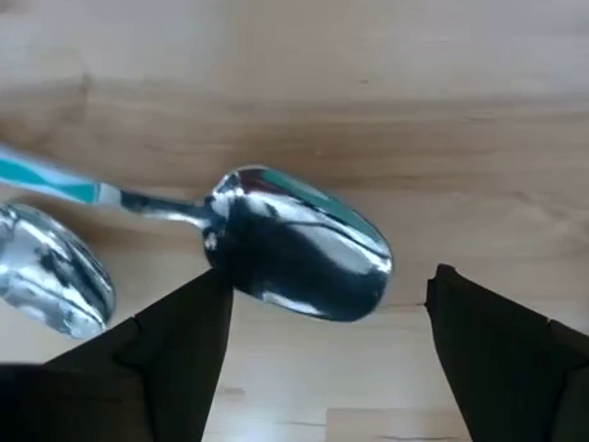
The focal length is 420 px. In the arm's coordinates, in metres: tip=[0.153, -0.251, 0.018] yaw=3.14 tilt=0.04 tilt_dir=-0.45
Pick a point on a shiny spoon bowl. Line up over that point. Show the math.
Shiny spoon bowl: at (299, 261)
Spot straight below the gripper: (332, 274)
Offset right in the picture ≈ -0.009 m
Offset up in the picture ≈ 0.004 m
Picture right, in the arm's axes = (cos(yaw), sin(yaw)) = (cos(3.14), sin(3.14)) = (-1.000, 0.002)
Picture up, in the arm's axes = (-sin(yaw), cos(yaw)) = (-0.002, -1.000)
Move = offset right * picture right + offset up * picture up = -0.009 * (-1.000, 0.002) + 0.004 * (-0.002, -1.000) = (0.009, -0.004) m
New position = tip + move = (0.153, -0.251) + (0.009, -0.004) = (0.162, -0.255) m
Length of the move = sqrt(0.009^2 + (-0.004)^2) = 0.010 m
Already lined up (within 0.02 m)? 0.010 < 0.02, so yes
